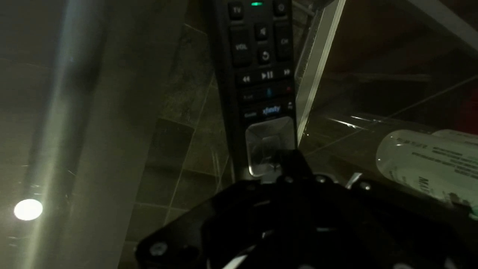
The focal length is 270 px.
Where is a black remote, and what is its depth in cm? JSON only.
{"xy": [249, 23], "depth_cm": 14.3}
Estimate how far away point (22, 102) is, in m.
0.142
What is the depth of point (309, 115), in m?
1.020
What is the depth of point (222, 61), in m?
0.144
